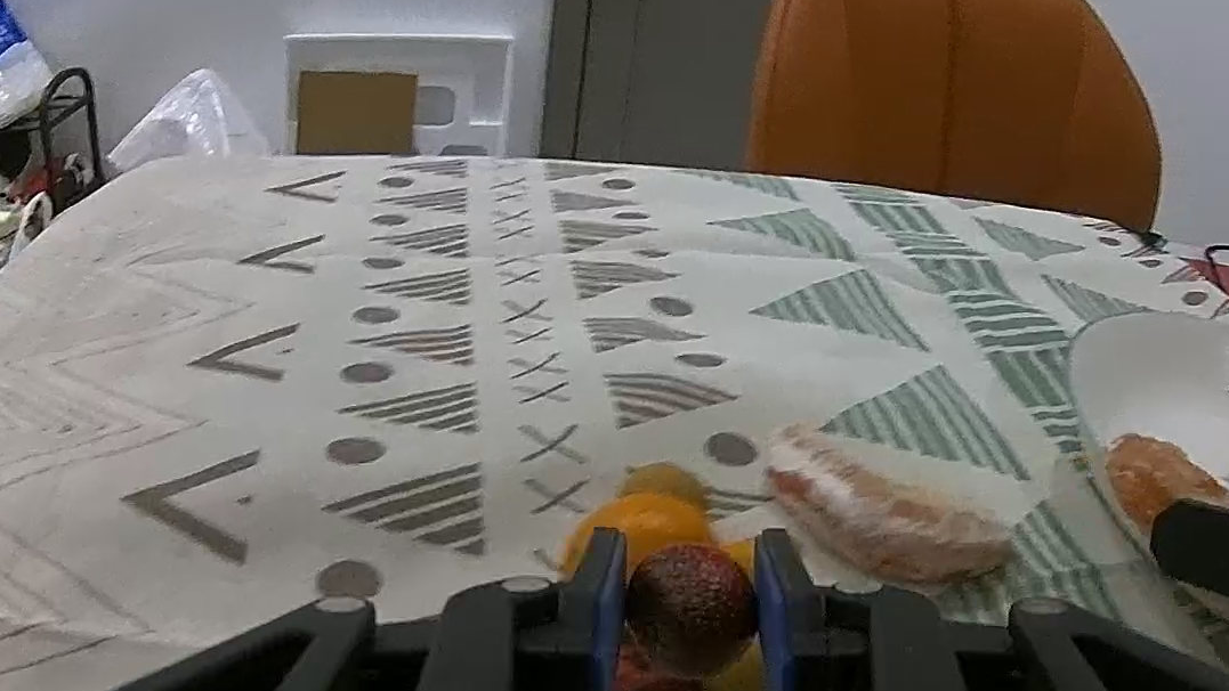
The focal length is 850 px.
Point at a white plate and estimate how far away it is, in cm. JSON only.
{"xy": [1201, 385], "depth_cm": 34.4}
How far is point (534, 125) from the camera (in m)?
1.654
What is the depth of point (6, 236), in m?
1.160
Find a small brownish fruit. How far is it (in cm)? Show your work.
Location: (693, 618)
Edges: (654, 554), (728, 662)
Apparent size = sqrt((728 - 654)^2 + (662 - 554)^2) = 131 px
True size: about 2.1 cm
Depth = focal length * true size / apparent size = 850 * 2.1 / 131 = 13.6 cm
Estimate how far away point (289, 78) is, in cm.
146.3
